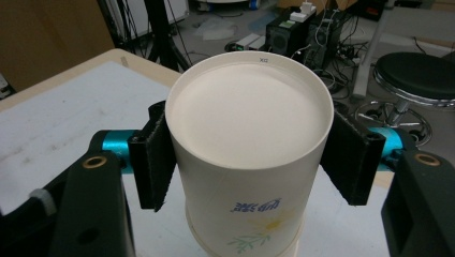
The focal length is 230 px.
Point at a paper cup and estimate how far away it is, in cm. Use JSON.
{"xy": [250, 106], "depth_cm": 9.1}
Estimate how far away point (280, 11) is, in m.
2.587
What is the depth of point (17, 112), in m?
0.448
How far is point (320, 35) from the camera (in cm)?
146.0
